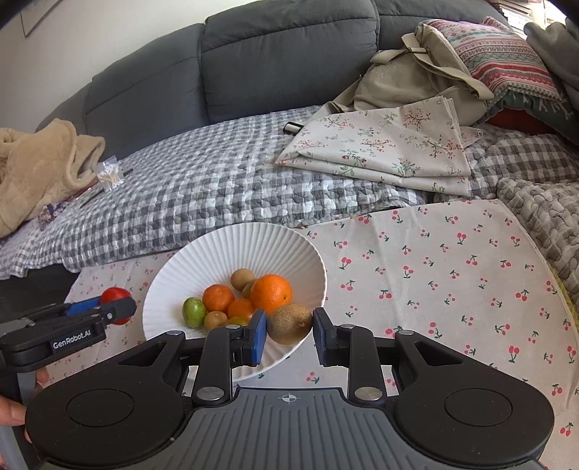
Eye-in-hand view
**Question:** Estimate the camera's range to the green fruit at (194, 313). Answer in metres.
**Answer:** 0.274 m

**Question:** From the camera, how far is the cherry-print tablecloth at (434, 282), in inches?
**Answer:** 10.7 in

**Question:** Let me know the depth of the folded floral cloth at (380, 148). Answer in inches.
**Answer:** 16.2 in

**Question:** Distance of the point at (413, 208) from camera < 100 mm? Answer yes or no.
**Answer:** no

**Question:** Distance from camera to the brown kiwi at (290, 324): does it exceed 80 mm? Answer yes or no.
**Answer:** yes

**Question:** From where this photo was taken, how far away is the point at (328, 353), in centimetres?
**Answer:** 9.6 cm

